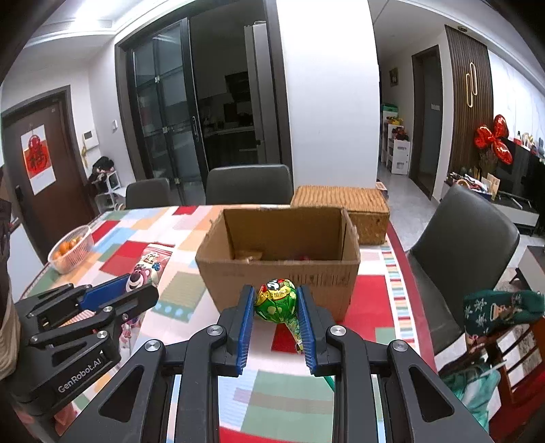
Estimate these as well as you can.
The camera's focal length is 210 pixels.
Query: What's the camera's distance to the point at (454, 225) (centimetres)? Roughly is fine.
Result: 53 centimetres
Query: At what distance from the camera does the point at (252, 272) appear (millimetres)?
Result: 279 millimetres
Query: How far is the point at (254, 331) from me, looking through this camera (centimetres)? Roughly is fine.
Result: 34 centimetres
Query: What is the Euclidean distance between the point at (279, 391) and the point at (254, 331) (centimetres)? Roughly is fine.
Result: 12 centimetres
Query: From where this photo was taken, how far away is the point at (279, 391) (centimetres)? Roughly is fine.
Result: 25 centimetres
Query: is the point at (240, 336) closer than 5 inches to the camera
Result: yes
